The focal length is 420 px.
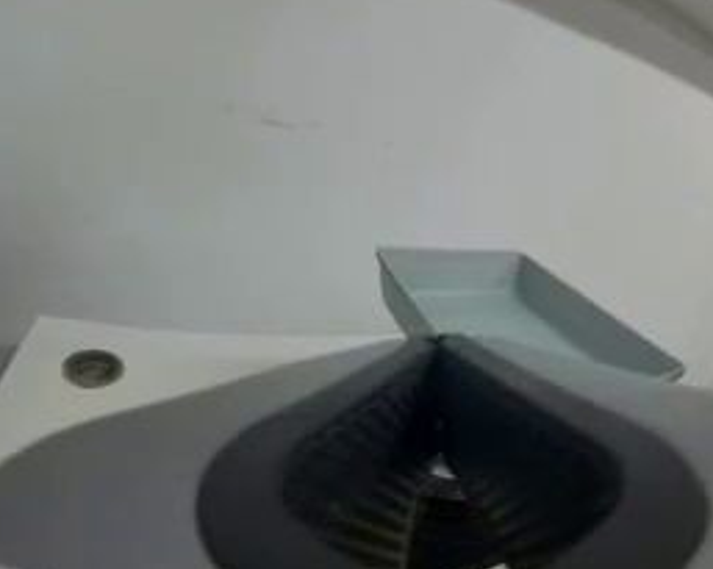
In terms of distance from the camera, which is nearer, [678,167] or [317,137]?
[317,137]

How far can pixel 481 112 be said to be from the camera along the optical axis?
25.06 inches

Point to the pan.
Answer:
(525, 315)

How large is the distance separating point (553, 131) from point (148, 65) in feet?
2.273

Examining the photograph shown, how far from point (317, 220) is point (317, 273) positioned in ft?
0.294

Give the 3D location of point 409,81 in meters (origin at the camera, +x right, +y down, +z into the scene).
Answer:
(0.076, -0.305, 0.581)

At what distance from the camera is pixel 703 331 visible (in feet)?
4.133

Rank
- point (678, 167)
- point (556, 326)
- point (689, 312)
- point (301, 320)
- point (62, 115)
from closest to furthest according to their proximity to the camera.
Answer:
point (556, 326) → point (62, 115) → point (301, 320) → point (678, 167) → point (689, 312)

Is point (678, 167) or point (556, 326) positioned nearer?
point (556, 326)

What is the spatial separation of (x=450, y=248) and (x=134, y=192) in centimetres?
51.5

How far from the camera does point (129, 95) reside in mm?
495

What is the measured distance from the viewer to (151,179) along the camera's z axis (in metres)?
0.555

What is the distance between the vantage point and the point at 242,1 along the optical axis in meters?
0.470

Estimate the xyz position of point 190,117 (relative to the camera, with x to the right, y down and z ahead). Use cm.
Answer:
(-23.4, -21.3, 52.9)

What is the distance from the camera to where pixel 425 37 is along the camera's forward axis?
0.554 m

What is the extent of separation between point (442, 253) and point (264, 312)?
39.3 centimetres

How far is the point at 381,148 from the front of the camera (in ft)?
2.037

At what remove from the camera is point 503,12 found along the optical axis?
0.563m
